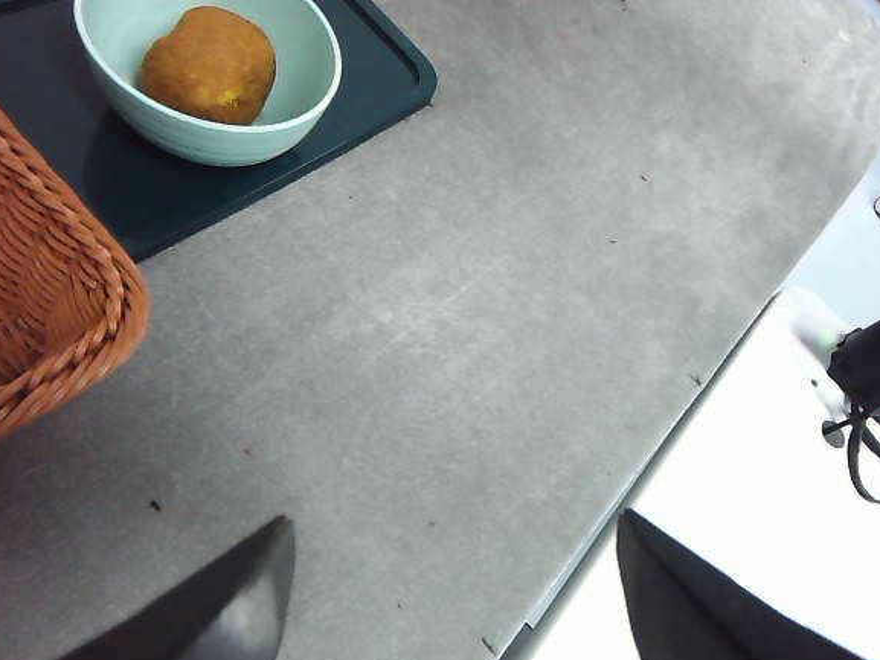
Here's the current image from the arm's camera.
Suppose the brown kiwifruit is slid to the right in the camera's view while the gripper stays still. Relative to the gripper, is the brown kiwifruit moving toward it or away from it? Answer in JSON.
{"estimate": "toward it"}
Does moving the brown kiwifruit to the image centre require decreasing its x-coordinate? Answer in JSON.
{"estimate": "no"}
